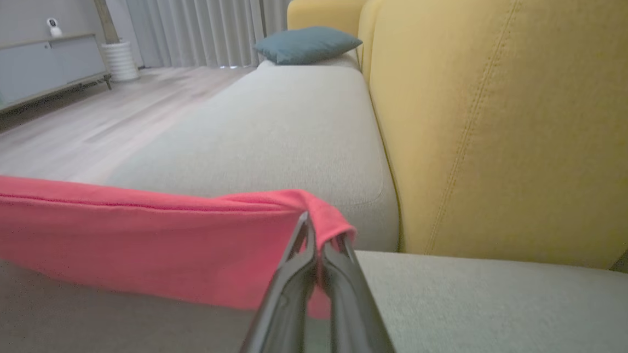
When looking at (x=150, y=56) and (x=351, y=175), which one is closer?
(x=351, y=175)

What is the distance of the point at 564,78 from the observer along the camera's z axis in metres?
0.250

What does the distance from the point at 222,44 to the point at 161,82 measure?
0.937m

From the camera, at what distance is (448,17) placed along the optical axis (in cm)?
34.2

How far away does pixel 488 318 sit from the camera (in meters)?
0.215

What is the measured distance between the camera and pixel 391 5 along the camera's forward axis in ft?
2.850

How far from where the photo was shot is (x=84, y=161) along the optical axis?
4.333ft

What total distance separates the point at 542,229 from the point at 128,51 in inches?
141.97

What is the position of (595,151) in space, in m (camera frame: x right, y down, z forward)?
(0.298, -0.027, 0.275)

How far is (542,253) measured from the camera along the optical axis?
1.141ft

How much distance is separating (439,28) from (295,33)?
134.0cm

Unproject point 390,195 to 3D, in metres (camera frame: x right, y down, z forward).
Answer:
(0.134, 0.034, 0.470)

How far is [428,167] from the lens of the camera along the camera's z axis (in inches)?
14.71

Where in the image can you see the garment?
(130, 235)

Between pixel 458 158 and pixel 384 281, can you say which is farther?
pixel 458 158

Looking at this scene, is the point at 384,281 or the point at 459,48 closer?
the point at 384,281

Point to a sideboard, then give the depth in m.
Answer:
[32, 71], 1.890 m

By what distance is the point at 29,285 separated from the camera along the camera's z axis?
0.236 meters

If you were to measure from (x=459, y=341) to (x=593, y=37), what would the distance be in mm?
288
